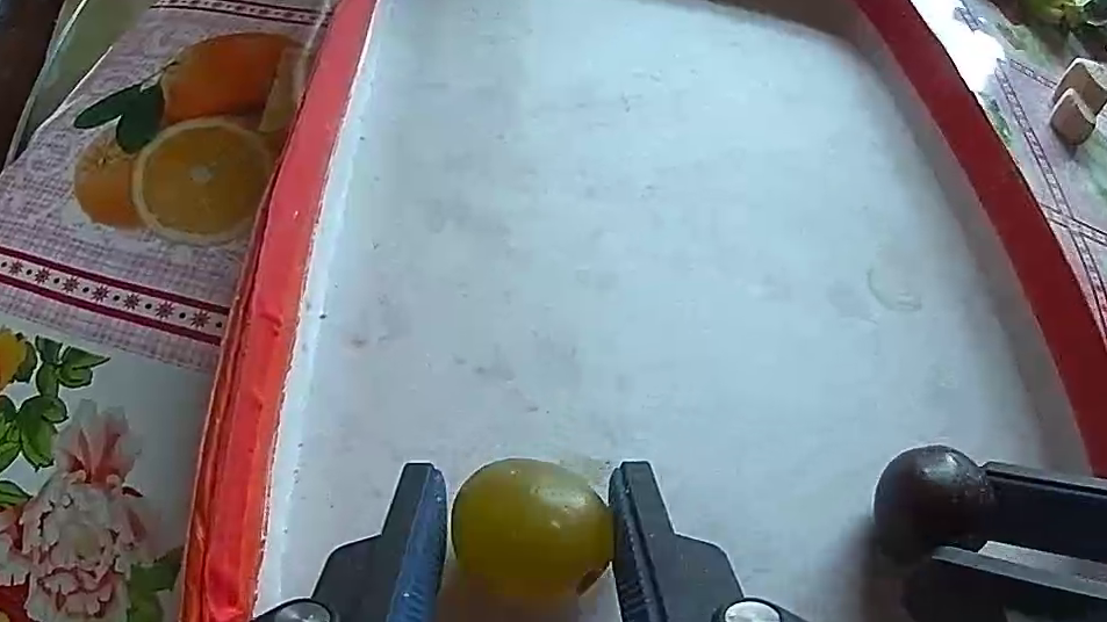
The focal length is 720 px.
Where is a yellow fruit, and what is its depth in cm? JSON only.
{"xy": [532, 528], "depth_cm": 10.6}
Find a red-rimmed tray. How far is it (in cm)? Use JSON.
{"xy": [956, 96], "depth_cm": 21.3}
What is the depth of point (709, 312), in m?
0.168
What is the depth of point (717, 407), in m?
0.153
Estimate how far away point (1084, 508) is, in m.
0.111
